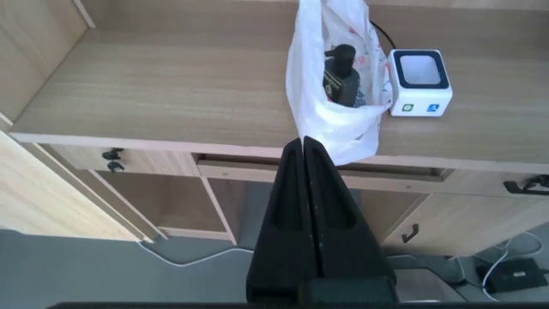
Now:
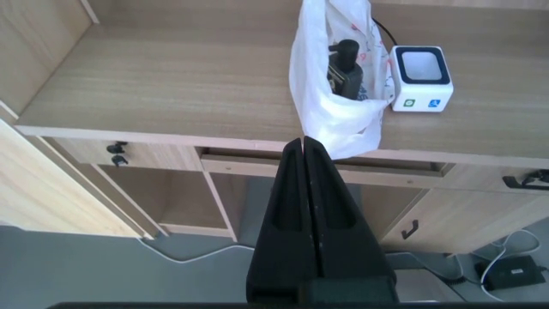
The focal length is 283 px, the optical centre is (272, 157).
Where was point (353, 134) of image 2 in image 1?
[351, 140]
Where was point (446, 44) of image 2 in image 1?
[444, 46]
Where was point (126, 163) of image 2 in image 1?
[122, 169]
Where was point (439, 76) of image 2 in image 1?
[438, 80]
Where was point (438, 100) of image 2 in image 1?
[437, 105]
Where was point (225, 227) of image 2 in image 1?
[224, 230]
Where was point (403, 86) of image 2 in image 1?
[401, 90]
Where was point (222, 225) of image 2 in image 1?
[221, 228]
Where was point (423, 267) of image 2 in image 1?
[424, 270]
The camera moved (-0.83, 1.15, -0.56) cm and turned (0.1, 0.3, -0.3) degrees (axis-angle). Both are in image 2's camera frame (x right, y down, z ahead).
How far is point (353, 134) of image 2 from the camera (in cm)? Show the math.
Same point in image 1: (351, 140)
Lens distortion: small
With the camera's turn undone = (351, 140) rotated by (-0.1, -0.3, 0.3) degrees = (349, 141)
Shift in y = 141 - 134 = 7 px, too small to triangulate
Estimated depth: about 43.4 cm
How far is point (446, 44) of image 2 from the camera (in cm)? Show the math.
Same point in image 1: (444, 46)
Lens distortion: small
With the camera's turn undone = (444, 46) rotated by (-0.1, -0.3, 0.3) degrees = (442, 48)
Shift in x = 442 - 446 = -4 px, too small to triangulate
Estimated depth: about 64.5 cm
